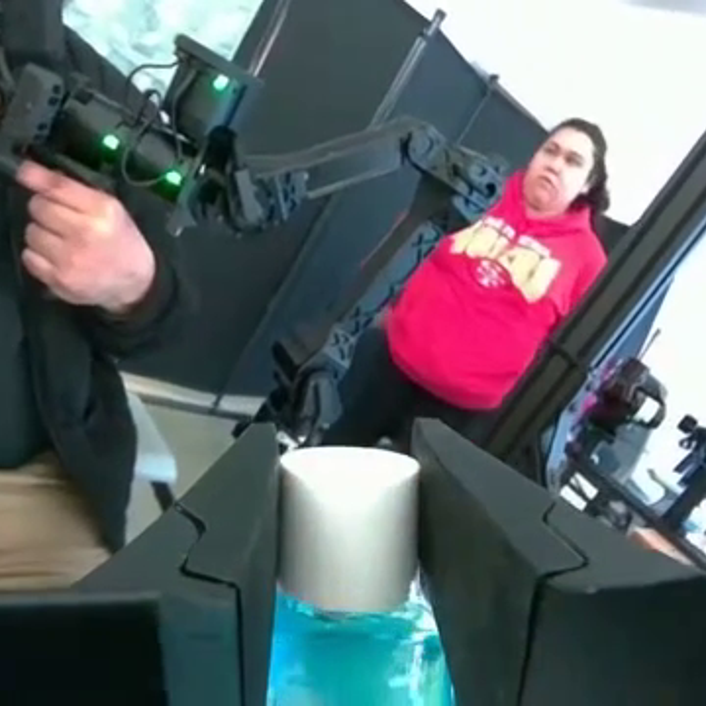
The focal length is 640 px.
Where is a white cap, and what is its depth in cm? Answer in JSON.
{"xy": [348, 487], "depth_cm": 9.3}
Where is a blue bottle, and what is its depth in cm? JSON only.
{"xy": [352, 657], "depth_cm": 9.5}
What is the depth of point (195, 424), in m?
2.548
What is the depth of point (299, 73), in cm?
220.9
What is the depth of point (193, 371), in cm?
258.1
